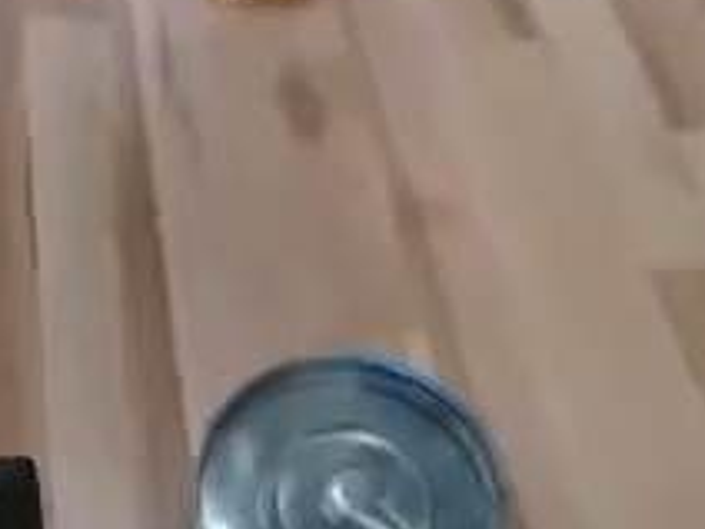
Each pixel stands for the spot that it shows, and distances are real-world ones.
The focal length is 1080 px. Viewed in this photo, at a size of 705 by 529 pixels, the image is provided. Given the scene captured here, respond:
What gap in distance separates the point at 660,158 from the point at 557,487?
6.64 inches

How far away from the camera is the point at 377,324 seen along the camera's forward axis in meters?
0.388

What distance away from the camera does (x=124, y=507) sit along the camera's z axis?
333 millimetres

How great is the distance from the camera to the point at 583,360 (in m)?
0.392

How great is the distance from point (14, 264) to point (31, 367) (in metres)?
0.044

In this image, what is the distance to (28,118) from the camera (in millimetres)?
424

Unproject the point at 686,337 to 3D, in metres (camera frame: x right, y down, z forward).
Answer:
(0.126, 0.028, 0.406)

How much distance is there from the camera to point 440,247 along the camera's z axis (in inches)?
16.32

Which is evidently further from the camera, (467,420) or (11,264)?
(11,264)

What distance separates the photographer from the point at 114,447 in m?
0.345

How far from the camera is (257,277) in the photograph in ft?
1.290

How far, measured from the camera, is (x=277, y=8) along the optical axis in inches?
19.00

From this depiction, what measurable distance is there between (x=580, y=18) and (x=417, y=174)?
13.4cm

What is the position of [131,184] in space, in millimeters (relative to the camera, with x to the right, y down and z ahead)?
(-84, -30, 411)

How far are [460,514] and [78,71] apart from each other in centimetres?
27.3

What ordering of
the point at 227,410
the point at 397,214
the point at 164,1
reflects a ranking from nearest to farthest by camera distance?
the point at 227,410 → the point at 397,214 → the point at 164,1

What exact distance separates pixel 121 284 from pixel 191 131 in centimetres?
7.9

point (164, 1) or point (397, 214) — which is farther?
point (164, 1)

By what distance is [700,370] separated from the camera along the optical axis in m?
0.397

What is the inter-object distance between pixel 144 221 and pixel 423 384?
0.170 meters

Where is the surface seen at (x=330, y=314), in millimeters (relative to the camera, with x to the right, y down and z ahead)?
(-8, 18, 389)

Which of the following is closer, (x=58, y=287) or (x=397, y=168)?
(x=58, y=287)

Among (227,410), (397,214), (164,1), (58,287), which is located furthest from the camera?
(164,1)
